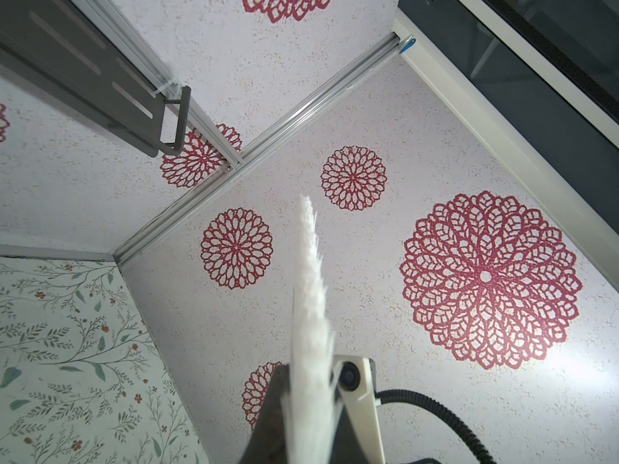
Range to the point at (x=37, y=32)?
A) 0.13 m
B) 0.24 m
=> B) 0.24 m
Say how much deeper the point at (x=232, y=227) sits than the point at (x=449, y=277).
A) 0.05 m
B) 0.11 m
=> B) 0.11 m
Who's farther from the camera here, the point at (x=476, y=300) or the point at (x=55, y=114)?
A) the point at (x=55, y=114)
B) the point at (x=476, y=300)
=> B) the point at (x=476, y=300)
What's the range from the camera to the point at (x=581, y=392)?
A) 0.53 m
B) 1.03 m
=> A) 0.53 m
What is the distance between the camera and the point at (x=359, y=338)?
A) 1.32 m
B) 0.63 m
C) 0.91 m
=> B) 0.63 m
